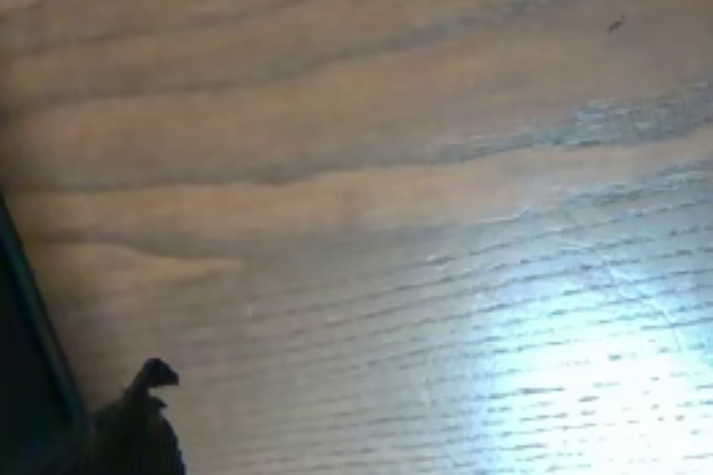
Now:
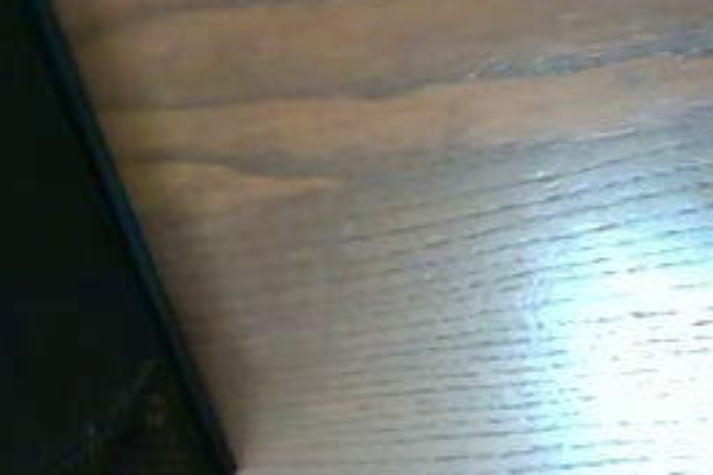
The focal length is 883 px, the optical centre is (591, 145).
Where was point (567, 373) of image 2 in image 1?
[462, 448]
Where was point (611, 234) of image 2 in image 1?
[500, 314]
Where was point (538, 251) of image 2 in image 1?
[431, 330]
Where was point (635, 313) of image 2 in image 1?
[525, 389]
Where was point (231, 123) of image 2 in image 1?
[137, 206]
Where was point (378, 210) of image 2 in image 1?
[278, 290]
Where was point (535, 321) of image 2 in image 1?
[430, 398]
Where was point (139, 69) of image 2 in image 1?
[47, 153]
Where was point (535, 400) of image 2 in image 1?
out of view
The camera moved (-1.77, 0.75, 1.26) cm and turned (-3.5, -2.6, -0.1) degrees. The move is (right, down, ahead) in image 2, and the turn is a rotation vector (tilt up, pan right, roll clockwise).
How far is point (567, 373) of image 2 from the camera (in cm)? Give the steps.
In image 1: (462, 448)
Lens distortion: small
With the camera's turn undone = (462, 448) rotated by (3.5, 2.6, 0.1) degrees = (504, 387)
Shift in x = 504 - 567 = -63 px
Pixels from centre = 504 - 591 = -87 px
Depth = (focal length * move right - pixels from centre * move ahead) / shift = (883 * (-1.77) - (-87) * 1.26) / (-63) = (-1562.91 - (-109.62)) / (-63) = -1453.29 / (-63) = 23.1 cm
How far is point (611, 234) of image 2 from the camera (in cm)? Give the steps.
In image 1: (500, 314)
Lens distortion: small
With the camera's turn undone = (500, 314) rotated by (3.5, 2.6, 0.1) degrees = (541, 258)
Shift in x = 541 - 611 = -70 px
Pixels from centre = 541 - 591 = -50 px
Depth = (focal length * move right - pixels from centre * move ahead) / shift = (883 * (-1.77) - (-50) * 1.26) / (-70) = (-1562.91 - (-63)) / (-70) = -1499.91 / (-70) = 21.4 cm
